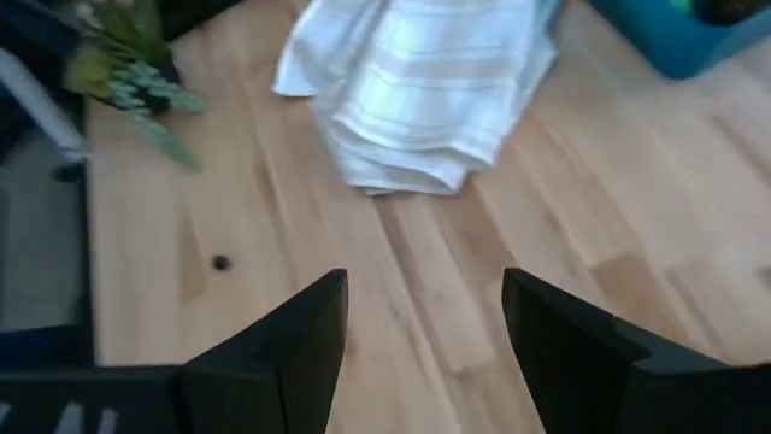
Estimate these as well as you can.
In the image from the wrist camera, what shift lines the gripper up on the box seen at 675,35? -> Slide 191 millimetres right and 80 millimetres up.
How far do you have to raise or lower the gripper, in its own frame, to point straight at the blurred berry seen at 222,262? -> Shift 115 millimetres down.
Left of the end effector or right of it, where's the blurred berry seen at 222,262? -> That's left.
